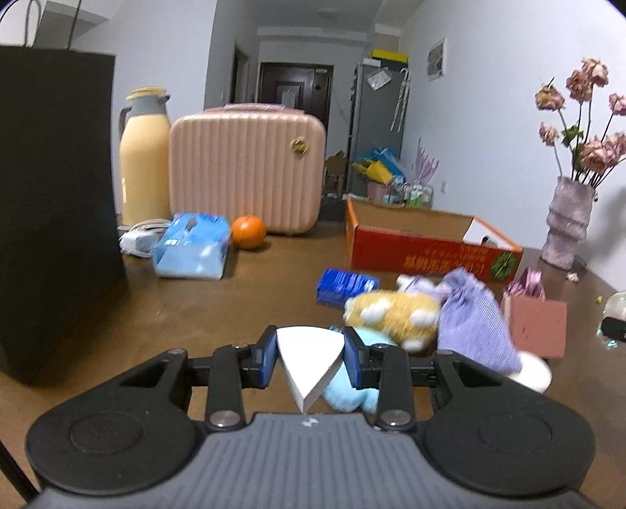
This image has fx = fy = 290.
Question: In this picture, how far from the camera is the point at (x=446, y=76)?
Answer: 169.0 centimetres.

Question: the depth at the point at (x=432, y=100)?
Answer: 200.5 centimetres.

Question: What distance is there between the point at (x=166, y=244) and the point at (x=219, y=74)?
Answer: 293.9 centimetres.

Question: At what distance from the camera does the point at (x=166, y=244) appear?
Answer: 36.8 centimetres.

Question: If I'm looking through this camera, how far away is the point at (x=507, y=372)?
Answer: 21.8 centimetres.

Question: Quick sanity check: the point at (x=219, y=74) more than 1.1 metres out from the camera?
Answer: Yep.

